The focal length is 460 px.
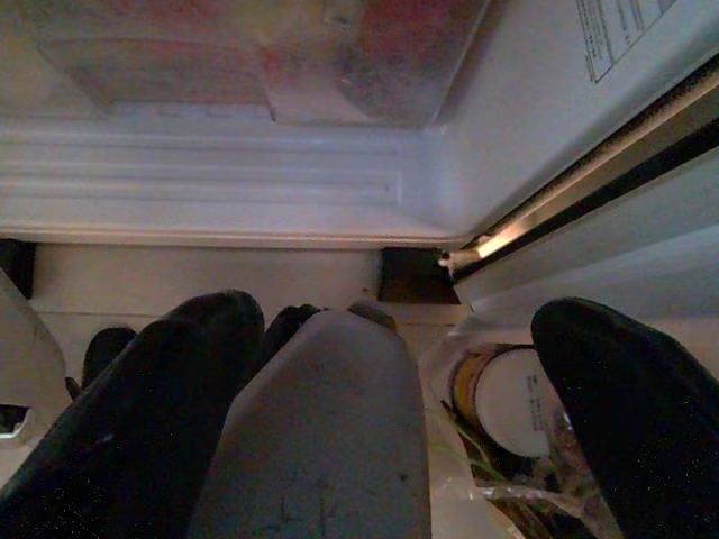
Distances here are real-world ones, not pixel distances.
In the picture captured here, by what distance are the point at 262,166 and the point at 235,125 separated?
0.144 ft

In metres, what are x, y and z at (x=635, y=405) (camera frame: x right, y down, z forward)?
(0.043, 0.022, 0.070)

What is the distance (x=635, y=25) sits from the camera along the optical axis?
168mm

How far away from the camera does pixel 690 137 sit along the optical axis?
15.8 cm

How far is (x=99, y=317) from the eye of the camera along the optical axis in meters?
0.53

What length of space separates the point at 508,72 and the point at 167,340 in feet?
0.91

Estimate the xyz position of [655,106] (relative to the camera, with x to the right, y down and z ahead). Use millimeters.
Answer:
(111, -60, 169)

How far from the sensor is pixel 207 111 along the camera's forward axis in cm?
41.6

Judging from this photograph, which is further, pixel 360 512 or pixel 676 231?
pixel 676 231

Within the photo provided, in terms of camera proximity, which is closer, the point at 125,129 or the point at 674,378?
the point at 674,378

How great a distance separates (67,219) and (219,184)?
14.9cm

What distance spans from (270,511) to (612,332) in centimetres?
6.9

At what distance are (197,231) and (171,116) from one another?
0.354ft

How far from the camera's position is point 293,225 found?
425mm

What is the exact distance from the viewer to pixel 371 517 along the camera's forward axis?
9.1cm

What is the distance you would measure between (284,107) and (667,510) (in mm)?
404

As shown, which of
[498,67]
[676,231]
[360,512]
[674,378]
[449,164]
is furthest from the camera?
[449,164]

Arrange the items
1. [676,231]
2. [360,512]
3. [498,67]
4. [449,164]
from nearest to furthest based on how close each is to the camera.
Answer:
[360,512] < [676,231] < [498,67] < [449,164]

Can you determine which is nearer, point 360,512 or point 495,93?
point 360,512

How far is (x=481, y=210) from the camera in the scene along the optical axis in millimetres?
365

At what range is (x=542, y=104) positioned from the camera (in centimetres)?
24.7

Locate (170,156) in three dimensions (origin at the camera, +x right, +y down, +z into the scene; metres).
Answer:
(-0.174, -0.101, 0.421)

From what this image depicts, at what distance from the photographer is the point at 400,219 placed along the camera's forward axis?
1.406ft
